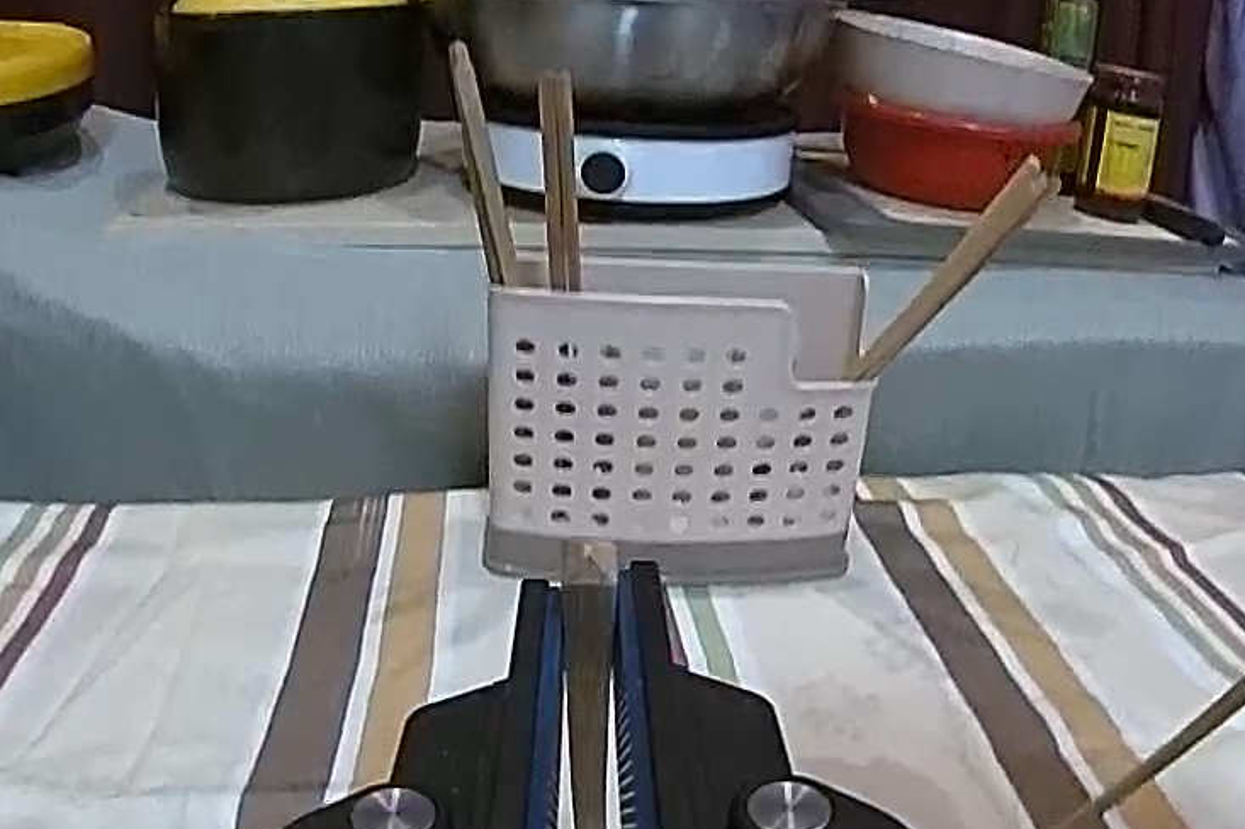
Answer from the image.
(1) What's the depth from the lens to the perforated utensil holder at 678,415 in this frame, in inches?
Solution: 18.9 in
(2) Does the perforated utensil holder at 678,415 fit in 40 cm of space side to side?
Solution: yes
